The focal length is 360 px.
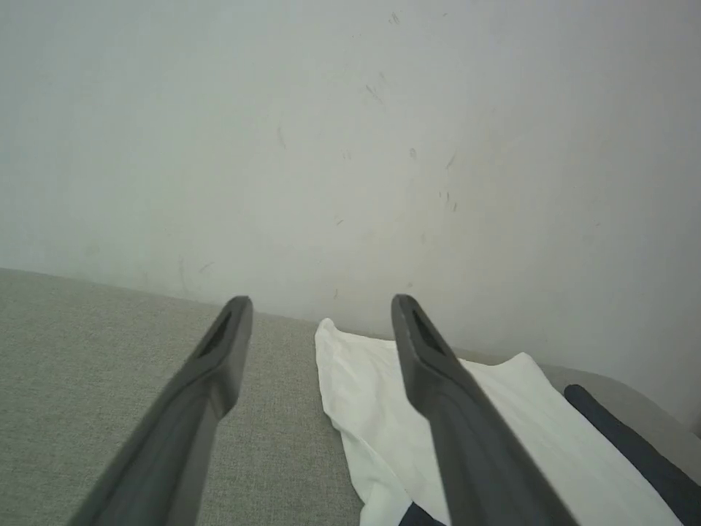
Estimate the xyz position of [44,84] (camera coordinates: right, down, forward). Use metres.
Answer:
(-0.431, -0.251, 0.467)

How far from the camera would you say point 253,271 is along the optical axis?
1.993 ft

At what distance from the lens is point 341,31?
49.0 centimetres

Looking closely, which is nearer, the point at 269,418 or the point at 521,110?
the point at 269,418

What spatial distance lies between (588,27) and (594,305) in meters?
0.491

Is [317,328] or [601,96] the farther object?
[601,96]

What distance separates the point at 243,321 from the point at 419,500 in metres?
0.254

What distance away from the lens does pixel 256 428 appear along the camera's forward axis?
0.956ft

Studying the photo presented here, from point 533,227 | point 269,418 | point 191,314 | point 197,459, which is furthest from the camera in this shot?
point 533,227

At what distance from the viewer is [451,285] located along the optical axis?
26.16 inches

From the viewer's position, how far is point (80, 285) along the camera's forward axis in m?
0.434

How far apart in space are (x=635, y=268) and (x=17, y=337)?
93.8cm

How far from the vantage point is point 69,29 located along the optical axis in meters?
0.446

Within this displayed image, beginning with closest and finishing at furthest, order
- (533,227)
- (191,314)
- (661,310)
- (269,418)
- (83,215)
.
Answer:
(269,418) → (191,314) → (83,215) → (533,227) → (661,310)

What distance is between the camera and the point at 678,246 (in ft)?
2.272

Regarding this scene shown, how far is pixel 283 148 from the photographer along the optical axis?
1.768 feet

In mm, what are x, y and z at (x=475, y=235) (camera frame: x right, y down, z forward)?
(215, -48, 633)

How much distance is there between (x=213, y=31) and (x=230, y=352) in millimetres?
538

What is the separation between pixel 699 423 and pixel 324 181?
1116 mm

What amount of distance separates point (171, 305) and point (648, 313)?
2.900 feet

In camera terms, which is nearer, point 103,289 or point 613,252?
point 103,289

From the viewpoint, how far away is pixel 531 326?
2.372 feet

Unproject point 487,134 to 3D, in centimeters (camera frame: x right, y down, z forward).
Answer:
(21.4, -20.2, 57.0)
